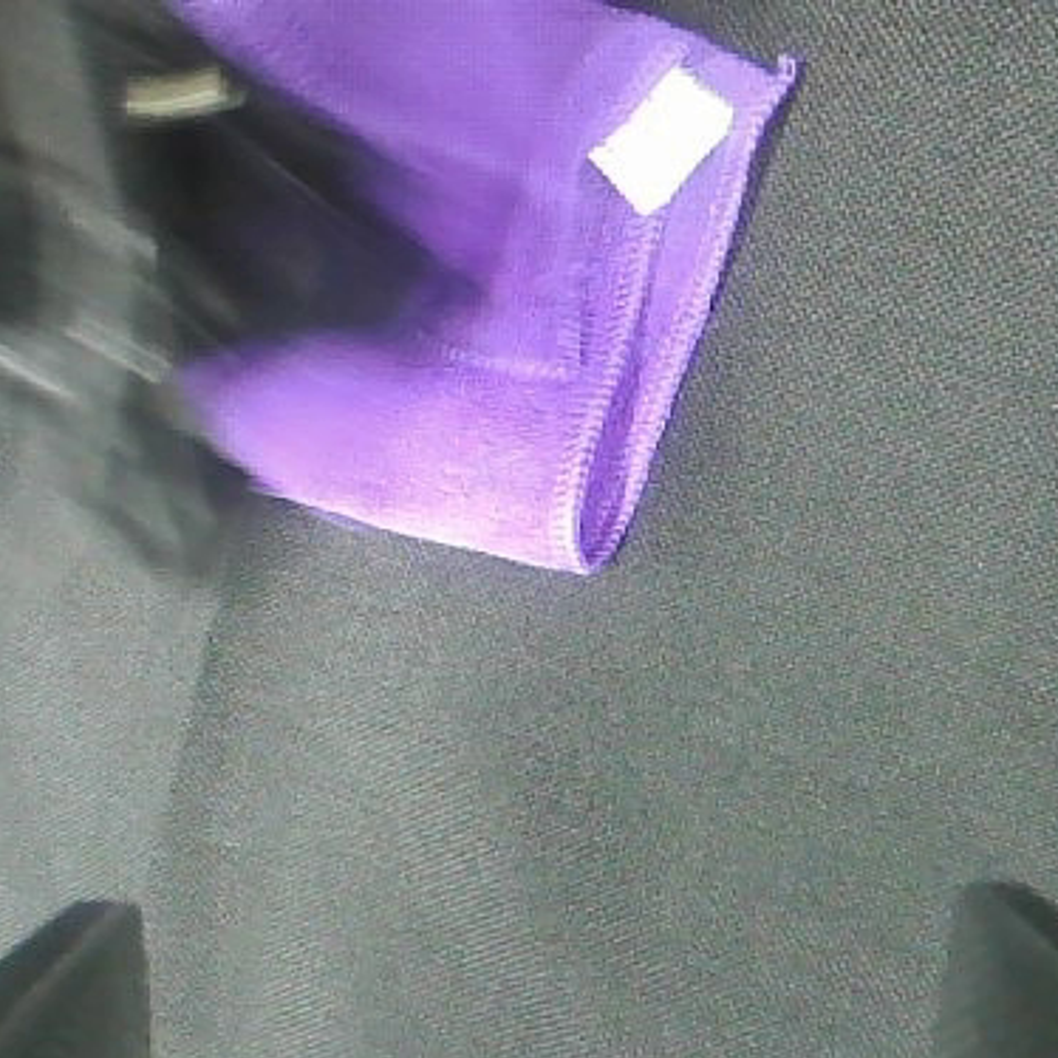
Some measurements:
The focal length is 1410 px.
The physical width of the small white tag at (683, 120) comes out to 1.8 centimetres.
Measured end to end, the small white tag at (683, 120) is approximately 2.8 centimetres.
